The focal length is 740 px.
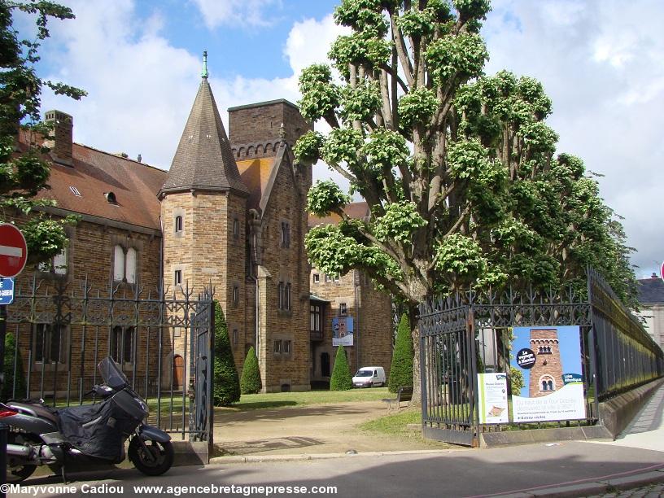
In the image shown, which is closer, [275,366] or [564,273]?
[564,273]

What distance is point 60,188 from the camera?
3594 cm

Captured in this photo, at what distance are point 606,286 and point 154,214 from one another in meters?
29.6

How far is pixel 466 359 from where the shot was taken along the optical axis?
41.9ft

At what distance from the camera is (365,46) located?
20203 mm

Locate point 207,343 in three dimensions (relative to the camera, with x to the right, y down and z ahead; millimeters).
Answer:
(-1869, 1418, 11023)

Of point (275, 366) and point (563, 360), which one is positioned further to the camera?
point (275, 366)

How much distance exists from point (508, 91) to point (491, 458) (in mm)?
16600

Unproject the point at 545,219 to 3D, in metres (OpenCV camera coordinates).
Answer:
(7.54, -1.05, 26.02)

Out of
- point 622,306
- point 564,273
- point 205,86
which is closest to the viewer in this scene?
point 622,306

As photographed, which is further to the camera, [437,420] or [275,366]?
[275,366]

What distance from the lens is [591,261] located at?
32.6 m

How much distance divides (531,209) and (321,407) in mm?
10481

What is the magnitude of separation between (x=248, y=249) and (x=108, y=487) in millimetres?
34877

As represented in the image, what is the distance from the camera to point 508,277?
21.1 m

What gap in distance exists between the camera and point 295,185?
48.7 metres

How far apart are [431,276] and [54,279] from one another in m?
20.0

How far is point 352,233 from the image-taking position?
20516mm

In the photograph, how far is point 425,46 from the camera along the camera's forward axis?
20.6 m

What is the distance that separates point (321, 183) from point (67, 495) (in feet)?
41.5

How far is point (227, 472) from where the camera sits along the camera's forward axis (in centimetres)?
1000

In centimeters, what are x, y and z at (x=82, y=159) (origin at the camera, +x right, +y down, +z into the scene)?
(-1370, -494, 4047)

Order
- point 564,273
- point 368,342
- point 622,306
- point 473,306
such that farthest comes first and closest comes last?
point 368,342 → point 564,273 → point 622,306 → point 473,306
